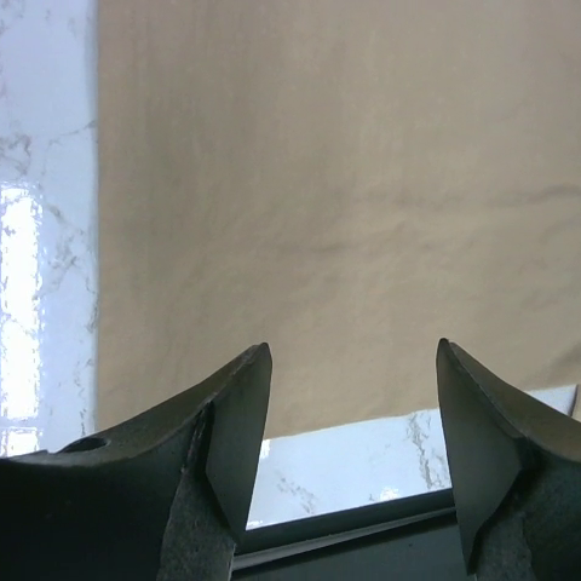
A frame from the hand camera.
The Euclidean distance from the gripper fingertips to the tan cloth @ [343, 182] is 17 cm.
